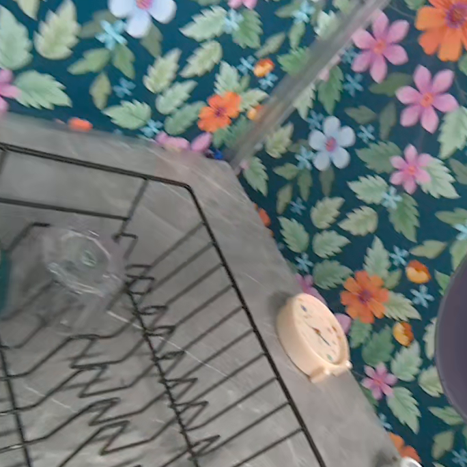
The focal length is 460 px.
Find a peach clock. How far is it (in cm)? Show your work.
Pixel: (315, 336)
Opposite edges: (291, 296), (331, 376)
Apparent size = √((331 − 291)² + (376 − 296)²) = 89 px
Actual size ≈ 12.7 cm
Distance = focal length × actual size ÷ apparent size = 460 × 12.7 ÷ 89 = 65.6 cm
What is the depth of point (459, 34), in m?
0.707
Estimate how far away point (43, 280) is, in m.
0.337
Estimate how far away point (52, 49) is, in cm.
55.0
